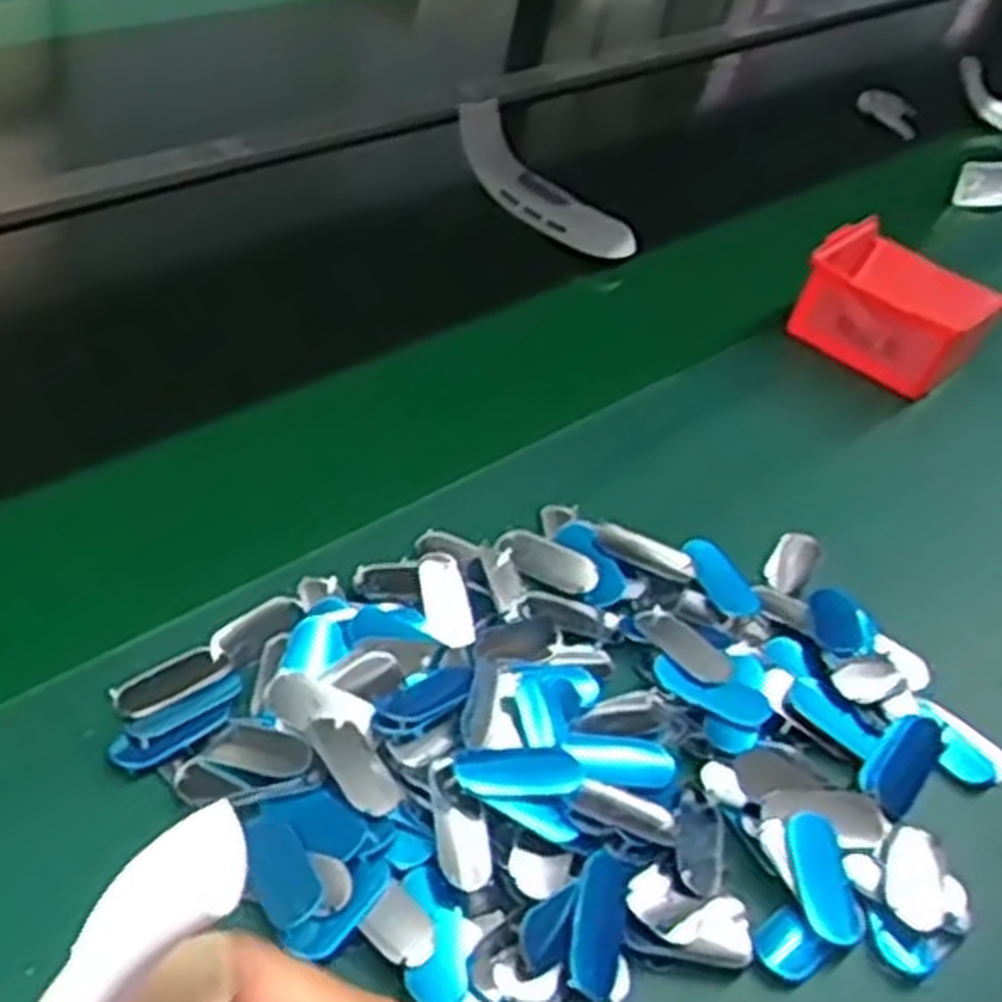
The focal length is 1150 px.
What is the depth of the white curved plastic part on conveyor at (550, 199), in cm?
99.5
